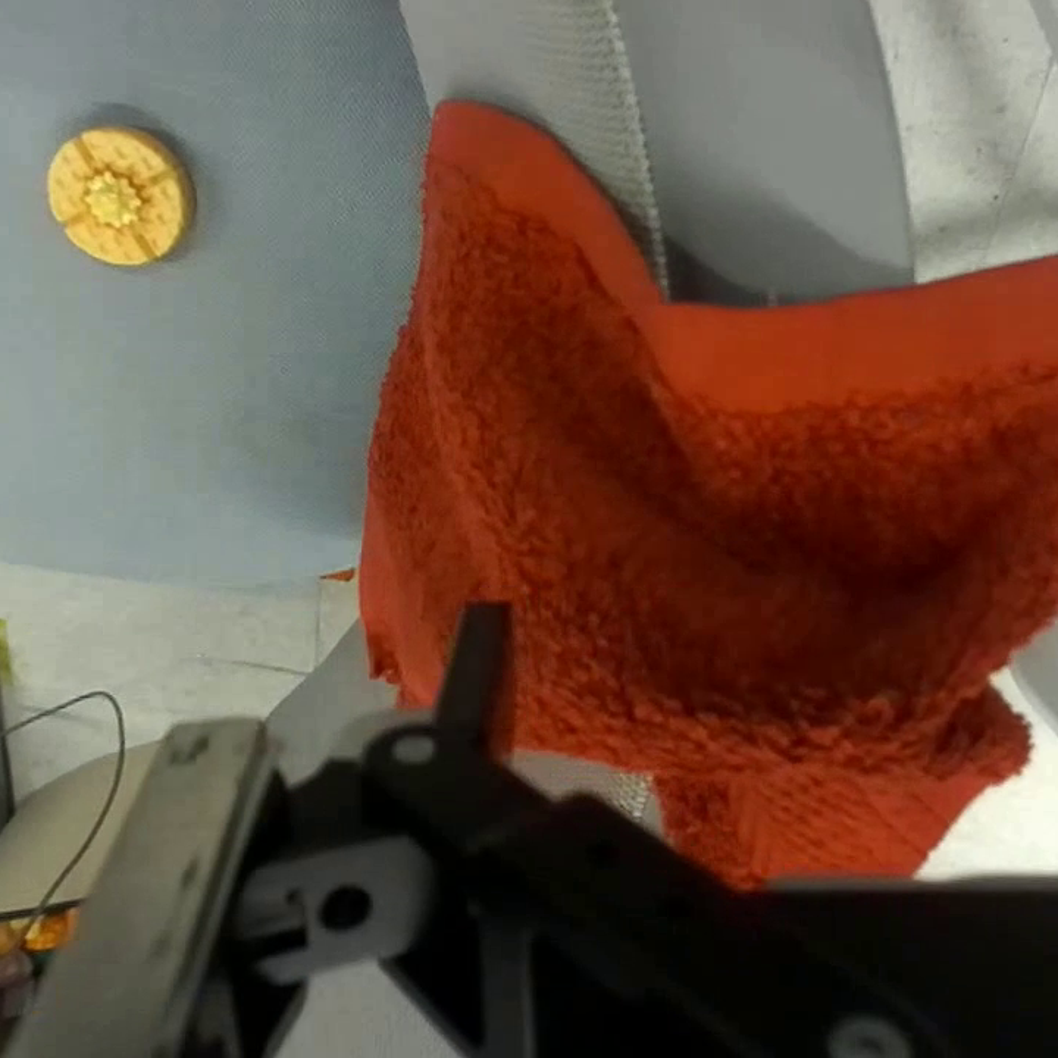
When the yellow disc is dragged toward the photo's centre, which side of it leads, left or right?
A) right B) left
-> A
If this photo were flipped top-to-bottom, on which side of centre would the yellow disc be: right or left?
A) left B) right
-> A
